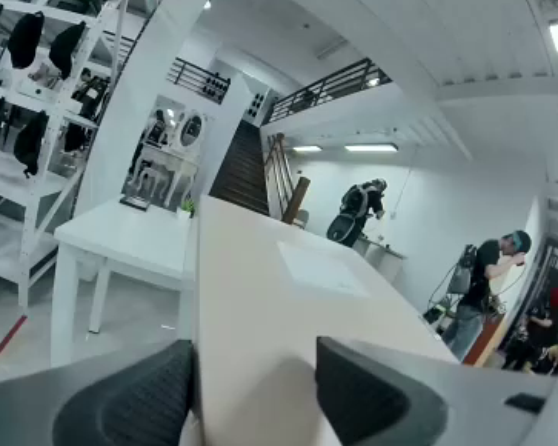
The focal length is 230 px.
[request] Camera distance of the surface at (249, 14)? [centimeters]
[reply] Depth: 494.4 centimeters.
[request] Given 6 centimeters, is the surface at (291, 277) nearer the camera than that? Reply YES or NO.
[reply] NO
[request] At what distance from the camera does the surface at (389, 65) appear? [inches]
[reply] It's about 80.3 inches away.
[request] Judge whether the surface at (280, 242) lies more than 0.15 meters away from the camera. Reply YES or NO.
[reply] YES
